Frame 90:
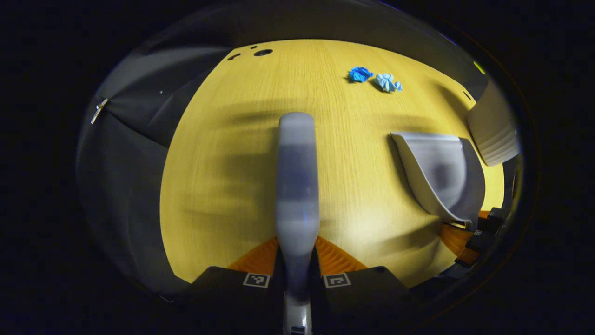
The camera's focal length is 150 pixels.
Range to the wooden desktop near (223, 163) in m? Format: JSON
{"estimate_m": 0.184}
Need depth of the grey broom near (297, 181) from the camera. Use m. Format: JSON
{"estimate_m": 0.116}
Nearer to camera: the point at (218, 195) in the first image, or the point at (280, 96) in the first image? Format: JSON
{"estimate": "point at (218, 195) in the first image"}
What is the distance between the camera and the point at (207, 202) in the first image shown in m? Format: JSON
{"estimate_m": 0.170}
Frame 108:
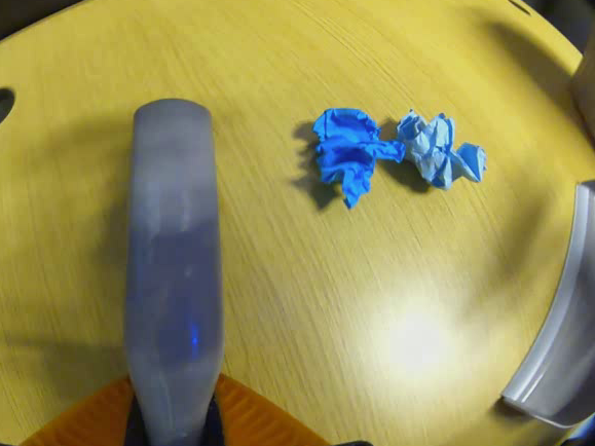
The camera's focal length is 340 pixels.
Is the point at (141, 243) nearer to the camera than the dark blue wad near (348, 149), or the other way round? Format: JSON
{"estimate": "point at (141, 243)"}
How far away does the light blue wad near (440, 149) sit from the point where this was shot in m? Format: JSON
{"estimate_m": 0.166}
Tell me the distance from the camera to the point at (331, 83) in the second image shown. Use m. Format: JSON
{"estimate_m": 0.201}
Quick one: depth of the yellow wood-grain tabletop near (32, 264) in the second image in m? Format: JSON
{"estimate_m": 0.138}
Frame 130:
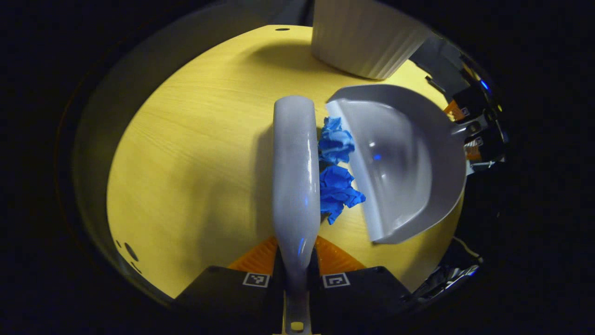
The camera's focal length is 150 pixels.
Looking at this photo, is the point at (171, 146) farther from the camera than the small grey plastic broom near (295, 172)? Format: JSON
{"estimate": true}
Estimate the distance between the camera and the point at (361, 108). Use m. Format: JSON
{"estimate_m": 0.179}
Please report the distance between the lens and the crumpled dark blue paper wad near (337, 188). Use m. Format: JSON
{"estimate_m": 0.124}
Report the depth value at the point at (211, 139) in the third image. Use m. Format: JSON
{"estimate_m": 0.164}
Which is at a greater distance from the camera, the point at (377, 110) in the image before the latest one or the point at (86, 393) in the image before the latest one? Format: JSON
{"estimate": "point at (377, 110) in the image before the latest one"}
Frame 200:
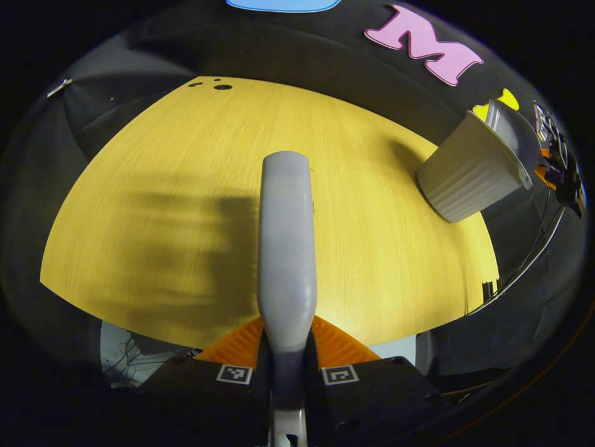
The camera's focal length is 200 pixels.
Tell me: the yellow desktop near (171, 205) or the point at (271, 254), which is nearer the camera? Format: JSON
{"estimate": "point at (271, 254)"}
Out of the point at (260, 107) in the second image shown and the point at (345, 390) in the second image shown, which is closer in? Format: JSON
{"estimate": "point at (345, 390) in the second image shown"}
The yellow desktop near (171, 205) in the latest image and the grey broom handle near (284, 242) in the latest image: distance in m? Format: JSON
{"estimate_m": 0.184}
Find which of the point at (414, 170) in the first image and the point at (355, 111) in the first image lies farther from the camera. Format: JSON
{"estimate": "point at (355, 111) in the first image"}
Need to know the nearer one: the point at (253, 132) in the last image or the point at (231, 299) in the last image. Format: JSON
{"estimate": "point at (231, 299) in the last image"}
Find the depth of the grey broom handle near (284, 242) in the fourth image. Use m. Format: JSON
{"estimate_m": 0.115}
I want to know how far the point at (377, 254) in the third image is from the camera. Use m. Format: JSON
{"estimate_m": 0.144}
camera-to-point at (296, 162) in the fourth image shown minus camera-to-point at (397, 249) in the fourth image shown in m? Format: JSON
{"estimate_m": -0.146}
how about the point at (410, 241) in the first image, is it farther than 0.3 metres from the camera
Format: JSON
{"estimate": false}
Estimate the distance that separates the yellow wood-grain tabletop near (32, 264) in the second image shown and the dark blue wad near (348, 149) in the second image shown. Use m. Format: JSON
{"estimate_m": 0.190}
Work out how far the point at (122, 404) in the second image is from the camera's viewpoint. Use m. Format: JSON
{"estimate_m": 0.094}
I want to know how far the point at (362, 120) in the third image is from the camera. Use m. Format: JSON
{"estimate_m": 0.175}
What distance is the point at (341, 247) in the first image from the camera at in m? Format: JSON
{"estimate_m": 0.146}
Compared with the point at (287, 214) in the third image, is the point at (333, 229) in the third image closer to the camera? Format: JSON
{"estimate": false}
